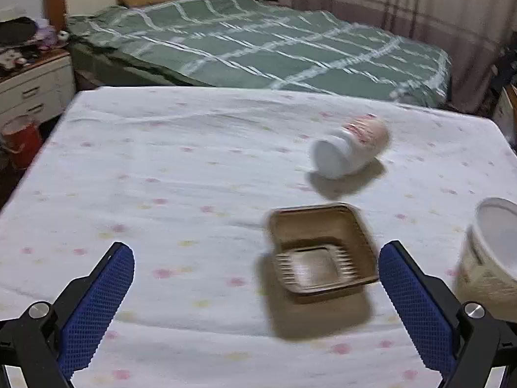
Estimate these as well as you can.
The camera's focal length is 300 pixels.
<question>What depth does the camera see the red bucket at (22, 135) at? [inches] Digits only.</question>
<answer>49.1</answer>
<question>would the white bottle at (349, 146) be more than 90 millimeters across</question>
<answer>No</answer>
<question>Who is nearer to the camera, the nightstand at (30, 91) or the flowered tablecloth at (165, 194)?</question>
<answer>flowered tablecloth</answer>
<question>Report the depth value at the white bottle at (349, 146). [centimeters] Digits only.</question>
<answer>26.2</answer>
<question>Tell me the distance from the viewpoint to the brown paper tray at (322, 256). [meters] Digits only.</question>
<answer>0.210</answer>
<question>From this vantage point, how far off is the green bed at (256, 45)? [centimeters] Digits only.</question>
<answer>129.4</answer>
